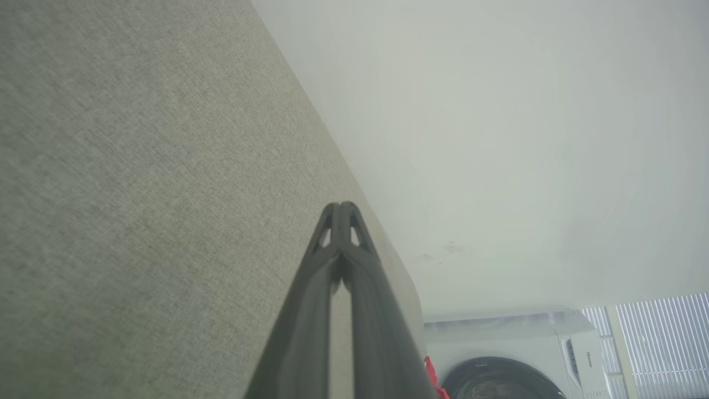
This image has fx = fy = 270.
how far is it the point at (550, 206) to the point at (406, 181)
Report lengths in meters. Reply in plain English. Measured point to point, the point at (550, 206) and the point at (406, 181) are 0.408 m apart.
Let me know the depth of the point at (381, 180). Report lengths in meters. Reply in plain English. The point at (381, 180) appears at a camera distance of 0.738 m.
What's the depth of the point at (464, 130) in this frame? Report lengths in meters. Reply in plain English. The point at (464, 130) sits 0.625 m from the camera.
